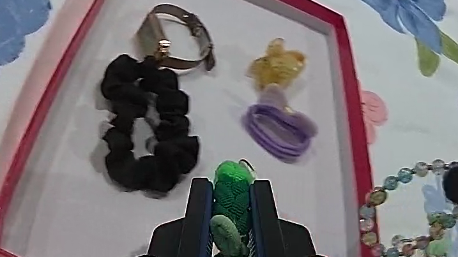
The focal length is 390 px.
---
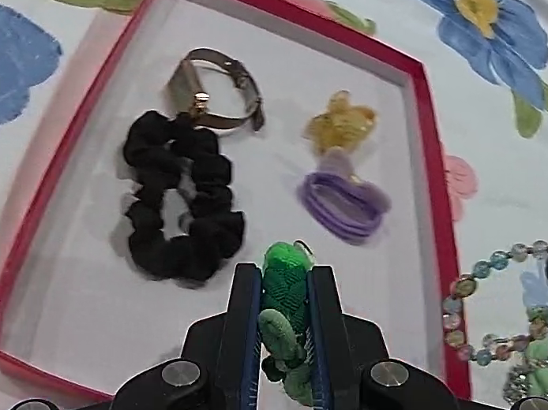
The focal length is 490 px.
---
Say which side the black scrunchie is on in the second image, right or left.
left

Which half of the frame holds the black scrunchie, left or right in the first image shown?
left

